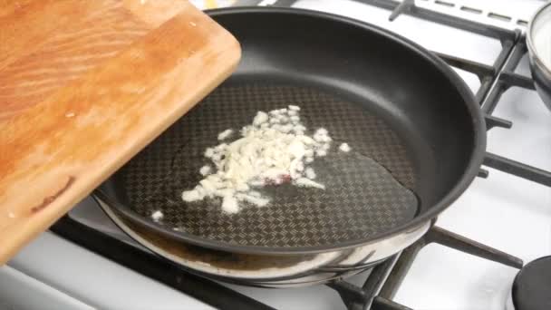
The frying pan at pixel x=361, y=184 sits 0.586 m from the camera.
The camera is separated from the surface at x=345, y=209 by 0.565 m.
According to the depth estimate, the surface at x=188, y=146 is 0.612 m from the camera.
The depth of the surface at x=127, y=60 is 0.515 m.
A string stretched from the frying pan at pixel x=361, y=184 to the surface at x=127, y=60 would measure 0.179 m.
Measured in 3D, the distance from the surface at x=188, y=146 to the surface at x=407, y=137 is 0.158 m.
